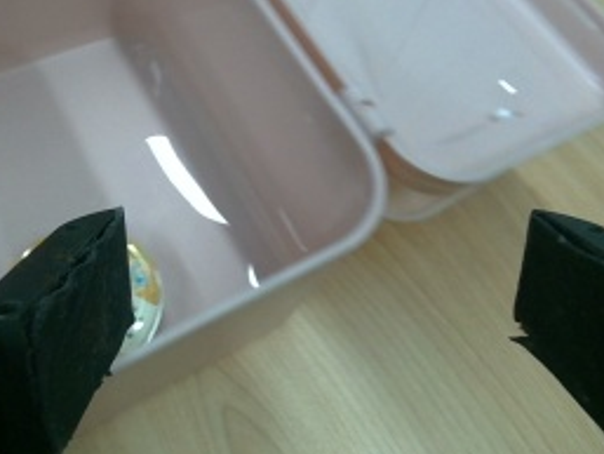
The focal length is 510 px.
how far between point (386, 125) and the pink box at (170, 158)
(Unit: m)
They're about 0.156 m apart.
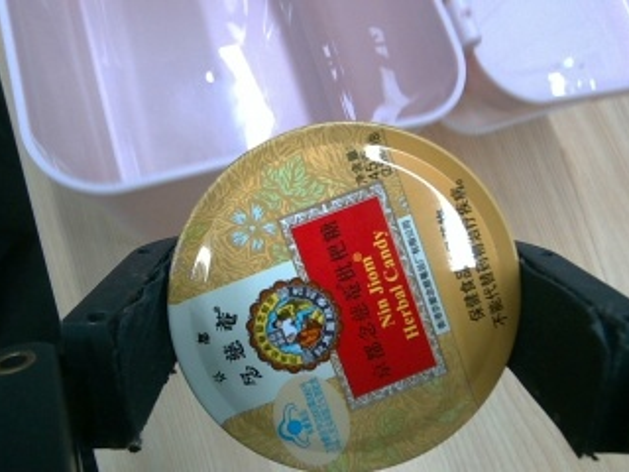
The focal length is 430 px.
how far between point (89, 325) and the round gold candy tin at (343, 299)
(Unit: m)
They're about 0.043 m apart.
